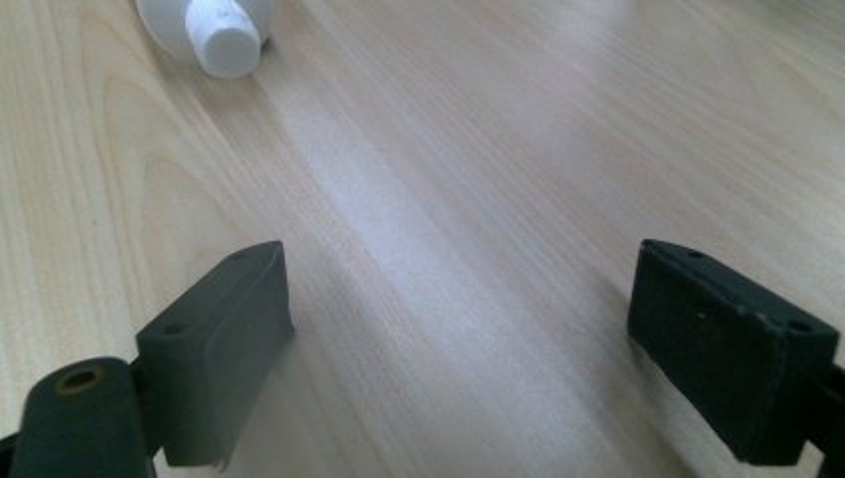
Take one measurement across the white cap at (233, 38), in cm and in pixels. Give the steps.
True size ≈ 2.1 cm
Opposite edges: (190, 38), (258, 38)
Size in pixels = 258 − 190 = 68 px
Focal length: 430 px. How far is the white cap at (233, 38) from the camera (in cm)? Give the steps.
Depth = focal length × true size ÷ size in pixels = 430 × 2.1 ÷ 68 = 13.3 cm
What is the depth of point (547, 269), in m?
0.11
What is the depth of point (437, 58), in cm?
14.9
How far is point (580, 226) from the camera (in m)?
0.12
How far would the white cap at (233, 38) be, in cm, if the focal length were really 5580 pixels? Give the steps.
Depth = focal length × true size ÷ size in pixels = 5580 × 2.1 ÷ 68 = 172.3 cm
